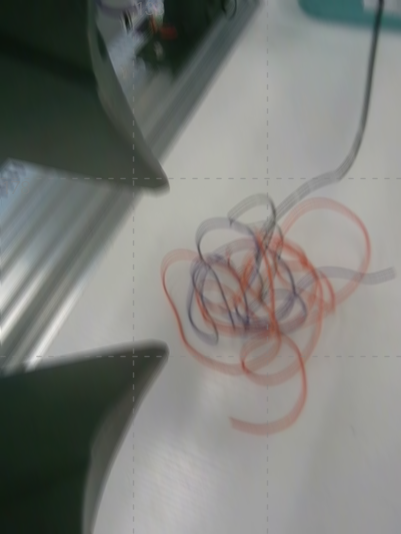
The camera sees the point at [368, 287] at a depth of 303 millimetres.
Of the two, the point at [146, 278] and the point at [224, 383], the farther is the point at [146, 278].
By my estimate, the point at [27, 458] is 63 millimetres from the camera.
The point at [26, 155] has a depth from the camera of 103 millimetres.
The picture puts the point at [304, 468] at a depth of 251 millimetres.
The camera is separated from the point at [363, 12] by 440 millimetres.
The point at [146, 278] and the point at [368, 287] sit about 208 millimetres from each other.
